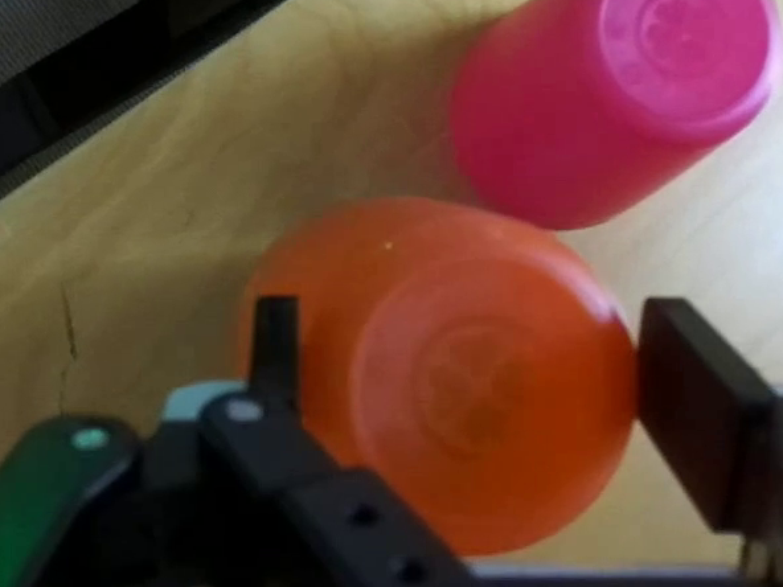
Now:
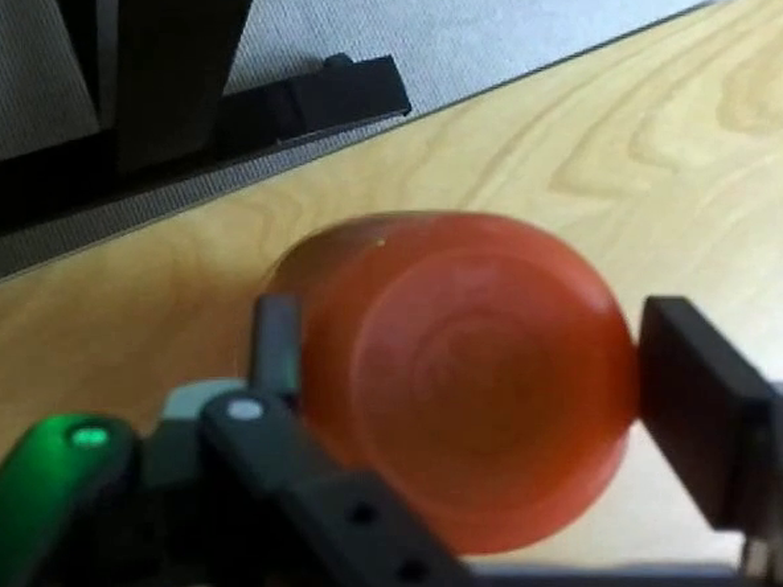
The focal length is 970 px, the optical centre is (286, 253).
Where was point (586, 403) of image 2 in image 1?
moved
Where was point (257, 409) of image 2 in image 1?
on the gripper
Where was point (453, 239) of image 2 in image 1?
moved
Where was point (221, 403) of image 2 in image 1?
on the gripper
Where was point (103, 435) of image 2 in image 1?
on the gripper
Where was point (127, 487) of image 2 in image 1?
on the gripper
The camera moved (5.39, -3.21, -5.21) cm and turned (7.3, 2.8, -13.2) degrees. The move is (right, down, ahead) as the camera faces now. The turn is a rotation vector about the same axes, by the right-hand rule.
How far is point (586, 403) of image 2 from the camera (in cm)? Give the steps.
Match in image 1: it moved, so can't triangulate
Depth: about 16.0 cm
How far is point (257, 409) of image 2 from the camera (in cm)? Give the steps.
Match in image 1: it moves with the camera, so can't triangulate
Depth: about 12.2 cm
